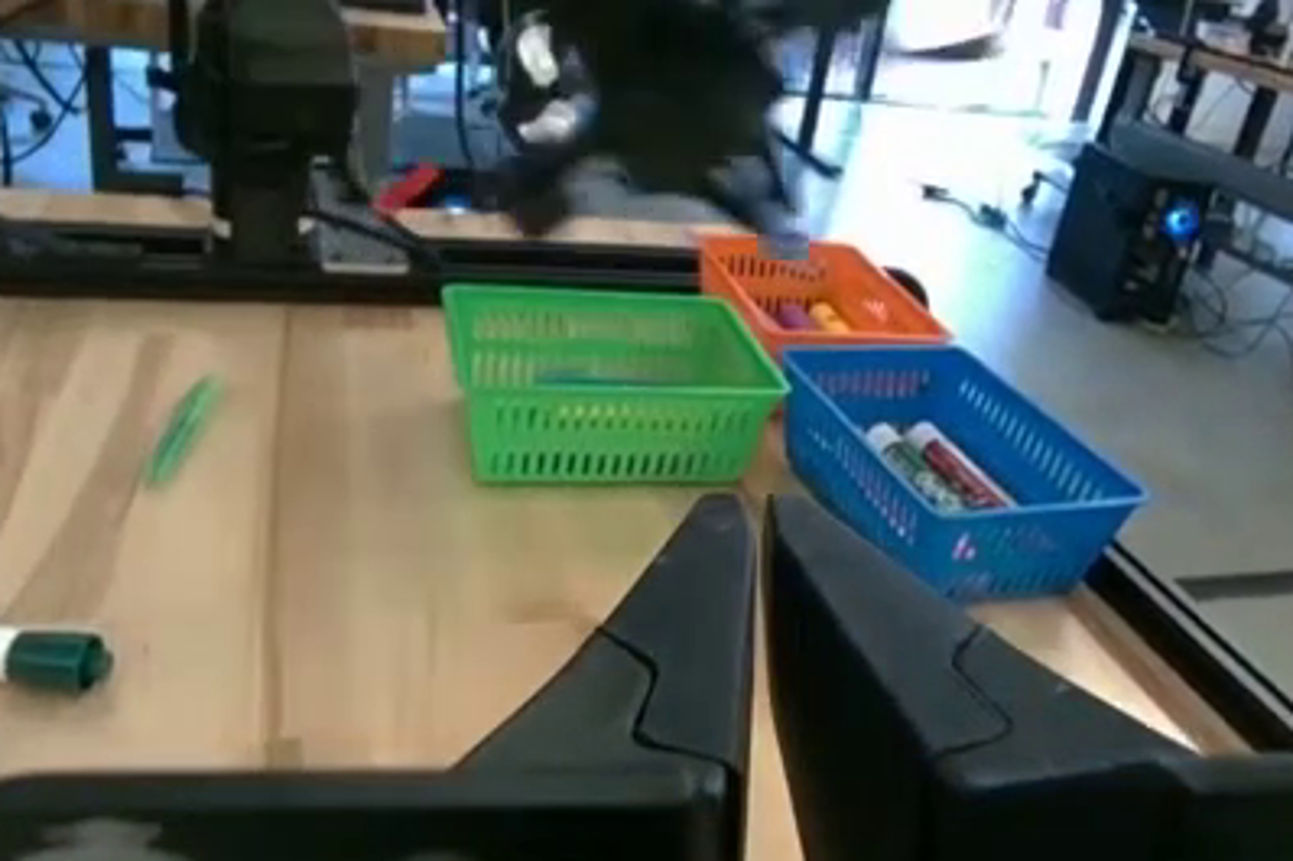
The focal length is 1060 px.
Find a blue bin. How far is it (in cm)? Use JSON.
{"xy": [1021, 550], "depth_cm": 43.4}
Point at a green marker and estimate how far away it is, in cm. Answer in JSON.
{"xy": [193, 414], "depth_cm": 49.2}
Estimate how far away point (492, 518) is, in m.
0.456
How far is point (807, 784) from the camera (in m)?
0.087
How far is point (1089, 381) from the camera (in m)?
2.848
